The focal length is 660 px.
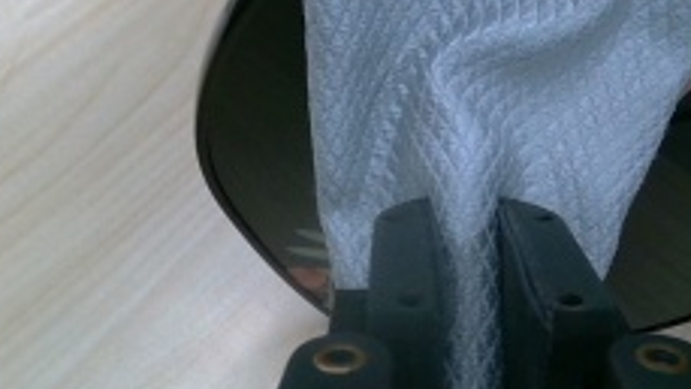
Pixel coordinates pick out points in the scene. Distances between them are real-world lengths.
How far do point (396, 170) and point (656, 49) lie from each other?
53mm

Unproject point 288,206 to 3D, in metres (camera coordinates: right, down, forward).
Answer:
(-0.016, 0.003, 0.185)

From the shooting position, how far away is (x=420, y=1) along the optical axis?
0.09 metres

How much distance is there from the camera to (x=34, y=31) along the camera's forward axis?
0.31 metres

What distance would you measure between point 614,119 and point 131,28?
0.836 feet

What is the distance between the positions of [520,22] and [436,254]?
0.125 ft

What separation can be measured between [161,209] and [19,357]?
2.95 inches

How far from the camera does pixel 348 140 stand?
10.1 centimetres

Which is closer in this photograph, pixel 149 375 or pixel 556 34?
pixel 556 34

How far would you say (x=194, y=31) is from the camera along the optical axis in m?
0.32

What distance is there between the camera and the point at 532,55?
0.323ft

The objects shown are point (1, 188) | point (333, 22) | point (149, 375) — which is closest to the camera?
point (333, 22)

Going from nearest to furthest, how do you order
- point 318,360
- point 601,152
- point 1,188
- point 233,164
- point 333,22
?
point 318,360 → point 333,22 → point 601,152 → point 233,164 → point 1,188

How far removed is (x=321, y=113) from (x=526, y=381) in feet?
0.16

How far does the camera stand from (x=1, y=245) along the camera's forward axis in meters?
0.27

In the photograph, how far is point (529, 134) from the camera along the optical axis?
104 mm

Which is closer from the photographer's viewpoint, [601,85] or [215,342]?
[601,85]

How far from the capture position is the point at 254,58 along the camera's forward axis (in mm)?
140

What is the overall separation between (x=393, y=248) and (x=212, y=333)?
0.18 meters

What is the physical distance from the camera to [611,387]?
0.07 metres

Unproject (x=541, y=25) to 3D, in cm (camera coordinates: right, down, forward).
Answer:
(3.0, -2.5, 9.7)

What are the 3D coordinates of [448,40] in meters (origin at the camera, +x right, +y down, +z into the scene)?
(0.015, -0.023, 0.096)

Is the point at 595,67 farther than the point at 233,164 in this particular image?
No
